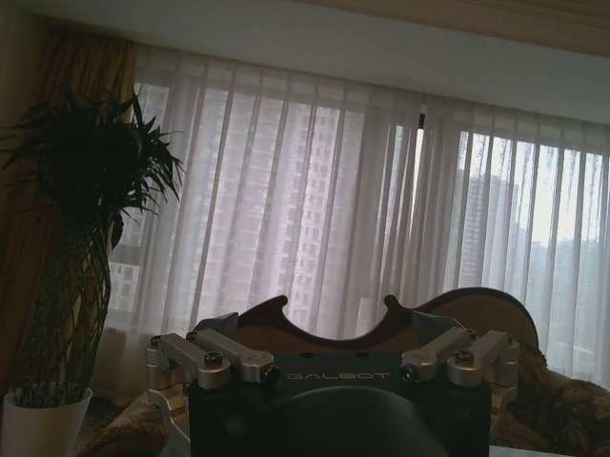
(1) Camera-to-spot at pixel (415, 199) range?
A. 2.59m
B. 5.29m
Solution: A
(2) Of the spot at pixel (435, 79) and the spot at pixel (559, 246), which one is farther from the camera?
A. the spot at pixel (435, 79)
B. the spot at pixel (559, 246)
Solution: B
(3) Which is nearer to the camera, would you say: the spot at pixel (520, 166) or the spot at pixel (97, 404)?
A. the spot at pixel (97, 404)
B. the spot at pixel (520, 166)
Solution: A
(4) Estimate the true distance between the spot at pixel (289, 70) and the spot at pixel (415, 199).
A. 0.73m
B. 1.23m
Solution: B
(5) Calculate the distance from the spot at pixel (97, 404) to the spot at pixel (559, 246).
A. 2.17m
B. 3.24m
Solution: B
